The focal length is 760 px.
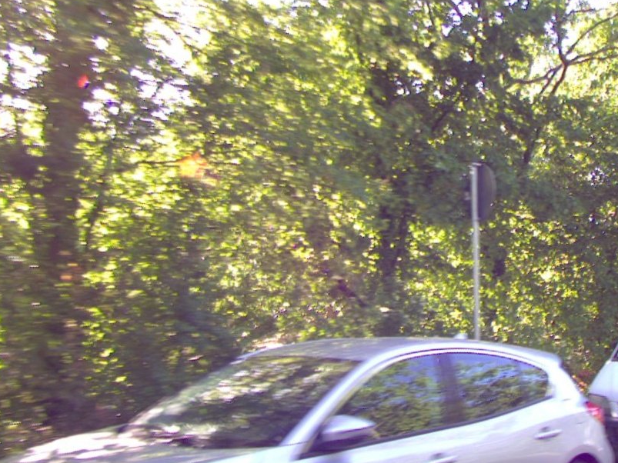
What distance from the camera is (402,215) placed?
1038 cm

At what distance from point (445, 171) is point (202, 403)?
16.8ft

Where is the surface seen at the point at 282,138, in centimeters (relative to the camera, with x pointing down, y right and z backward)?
(-79, -22, -698)

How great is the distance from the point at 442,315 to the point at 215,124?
439cm

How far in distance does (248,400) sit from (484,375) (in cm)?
150

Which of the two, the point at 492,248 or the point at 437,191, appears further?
the point at 492,248

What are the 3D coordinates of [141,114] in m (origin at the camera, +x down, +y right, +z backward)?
(-0.83, -1.24, -6.02)

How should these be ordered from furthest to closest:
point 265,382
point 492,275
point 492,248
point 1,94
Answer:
point 492,275, point 492,248, point 1,94, point 265,382

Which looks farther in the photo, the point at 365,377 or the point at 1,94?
the point at 1,94

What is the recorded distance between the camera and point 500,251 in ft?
46.2

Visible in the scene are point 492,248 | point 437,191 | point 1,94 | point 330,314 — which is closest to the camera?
point 1,94

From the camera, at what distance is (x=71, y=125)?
5438mm

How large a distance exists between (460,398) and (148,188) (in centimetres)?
791

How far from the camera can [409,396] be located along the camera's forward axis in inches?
165

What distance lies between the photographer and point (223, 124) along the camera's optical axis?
20.1 feet

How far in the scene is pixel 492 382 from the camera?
494 cm

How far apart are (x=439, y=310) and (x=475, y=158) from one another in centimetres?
186

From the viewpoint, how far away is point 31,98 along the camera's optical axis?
220 inches

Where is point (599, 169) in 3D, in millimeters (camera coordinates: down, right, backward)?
(-1002, 4852, -12506)

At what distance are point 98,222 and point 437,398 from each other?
6.46m

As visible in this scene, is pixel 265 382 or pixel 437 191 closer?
pixel 265 382

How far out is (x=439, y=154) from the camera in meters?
8.86

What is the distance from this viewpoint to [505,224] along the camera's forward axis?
46.3 ft
